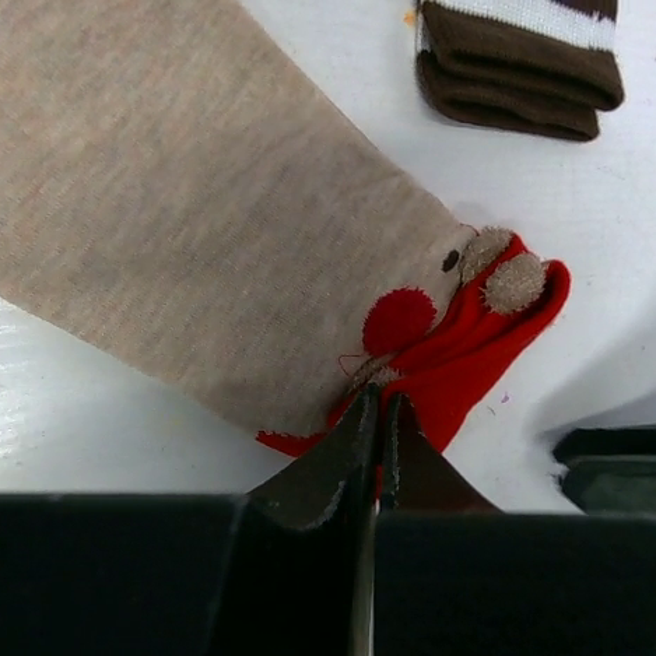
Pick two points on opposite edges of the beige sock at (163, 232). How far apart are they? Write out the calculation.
True size ≈ 8.0 cm
Opposite edges: (101, 347), (269, 38)
Apparent size = √((269 − 101)² + (347 − 38)²) = 352 px
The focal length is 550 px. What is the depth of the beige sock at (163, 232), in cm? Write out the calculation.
Distance from the camera = focal length × true size ÷ apparent size = 550 × 8.0 ÷ 352 = 12.5 cm
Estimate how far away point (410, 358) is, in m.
0.15
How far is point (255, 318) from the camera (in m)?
0.13
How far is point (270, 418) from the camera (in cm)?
14.1
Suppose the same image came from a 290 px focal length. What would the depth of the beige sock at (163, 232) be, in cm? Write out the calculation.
Distance from the camera = focal length × true size ÷ apparent size = 290 × 8.0 ÷ 352 = 6.6 cm
